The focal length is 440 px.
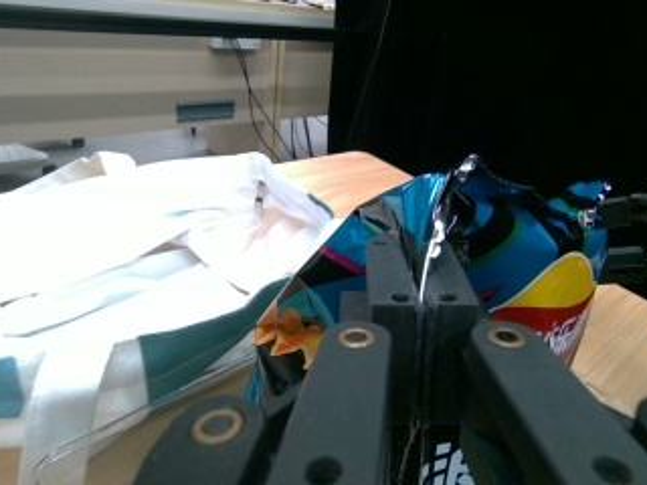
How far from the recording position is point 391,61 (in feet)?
4.834

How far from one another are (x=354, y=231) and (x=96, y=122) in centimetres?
146.8

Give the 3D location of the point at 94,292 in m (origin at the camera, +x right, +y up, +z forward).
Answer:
(-0.183, -0.040, 0.367)

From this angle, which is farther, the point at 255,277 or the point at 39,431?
the point at 255,277

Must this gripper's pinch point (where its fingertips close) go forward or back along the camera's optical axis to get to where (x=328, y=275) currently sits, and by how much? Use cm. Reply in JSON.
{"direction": "forward", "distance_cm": 3.5}

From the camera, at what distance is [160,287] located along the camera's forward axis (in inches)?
15.32

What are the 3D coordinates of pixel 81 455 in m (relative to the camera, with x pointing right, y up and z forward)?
(-0.104, -0.092, 0.197)

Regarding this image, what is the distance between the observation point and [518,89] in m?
1.308

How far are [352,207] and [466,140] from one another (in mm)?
1078

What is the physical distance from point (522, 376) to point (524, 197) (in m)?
0.076

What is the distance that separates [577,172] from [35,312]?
133.2 centimetres

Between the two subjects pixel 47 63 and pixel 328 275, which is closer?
pixel 328 275

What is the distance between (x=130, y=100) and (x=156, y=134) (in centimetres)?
82.5

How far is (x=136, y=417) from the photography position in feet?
0.711

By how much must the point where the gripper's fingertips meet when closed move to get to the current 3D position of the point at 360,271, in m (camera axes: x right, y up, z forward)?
(-0.007, -0.002, 0.027)

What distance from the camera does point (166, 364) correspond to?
0.729 ft

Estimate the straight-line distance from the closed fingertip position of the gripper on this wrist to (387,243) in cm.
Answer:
1.0

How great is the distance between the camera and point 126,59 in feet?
4.393

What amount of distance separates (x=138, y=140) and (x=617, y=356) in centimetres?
215.0

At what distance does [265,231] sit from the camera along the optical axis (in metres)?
0.438

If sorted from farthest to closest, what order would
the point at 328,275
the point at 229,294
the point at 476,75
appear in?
the point at 476,75
the point at 229,294
the point at 328,275

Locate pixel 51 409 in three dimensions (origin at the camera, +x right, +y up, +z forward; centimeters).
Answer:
(-11.1, -6.8, 18.7)

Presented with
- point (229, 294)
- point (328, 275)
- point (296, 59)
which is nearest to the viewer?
point (328, 275)

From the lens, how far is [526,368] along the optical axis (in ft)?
0.203

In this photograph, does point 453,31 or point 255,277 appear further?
point 453,31

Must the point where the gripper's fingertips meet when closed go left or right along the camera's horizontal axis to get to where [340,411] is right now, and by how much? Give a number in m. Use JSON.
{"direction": "left", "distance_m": 0.016}

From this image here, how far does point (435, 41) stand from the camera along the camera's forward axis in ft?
4.951
